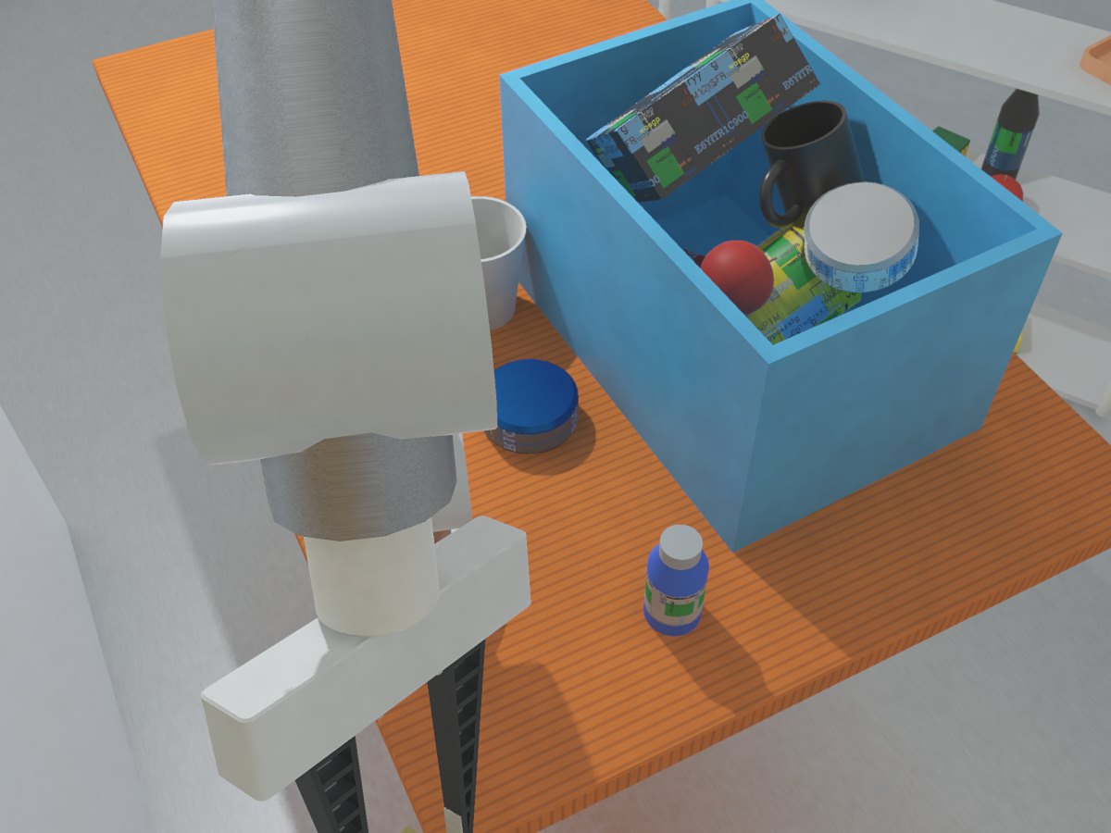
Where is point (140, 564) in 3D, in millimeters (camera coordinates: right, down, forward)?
(-659, 234, 1866)

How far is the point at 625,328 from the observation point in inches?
37.48

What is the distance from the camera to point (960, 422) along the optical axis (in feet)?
3.231

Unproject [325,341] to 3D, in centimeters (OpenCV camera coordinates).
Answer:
(-7.3, -2.4, 37.3)

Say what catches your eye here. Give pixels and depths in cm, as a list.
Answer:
- mug [808, 161]: 91.4 cm
- box [705, 110]: 94.0 cm

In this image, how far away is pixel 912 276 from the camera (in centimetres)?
99.9

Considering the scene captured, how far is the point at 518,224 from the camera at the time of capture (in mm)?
1059

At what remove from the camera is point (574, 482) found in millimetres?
981

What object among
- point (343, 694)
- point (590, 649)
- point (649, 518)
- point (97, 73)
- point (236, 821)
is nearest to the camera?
point (343, 694)

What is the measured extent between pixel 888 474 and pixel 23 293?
185.6cm

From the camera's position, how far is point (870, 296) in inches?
41.84

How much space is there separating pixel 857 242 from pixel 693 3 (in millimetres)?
2241

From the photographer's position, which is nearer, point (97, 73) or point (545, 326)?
point (545, 326)

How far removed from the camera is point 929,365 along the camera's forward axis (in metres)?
0.884

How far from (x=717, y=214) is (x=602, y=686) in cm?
54.2

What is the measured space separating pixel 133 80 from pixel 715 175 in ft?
2.266

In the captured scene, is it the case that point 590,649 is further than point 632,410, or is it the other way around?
point 632,410

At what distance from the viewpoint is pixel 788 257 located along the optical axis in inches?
37.67
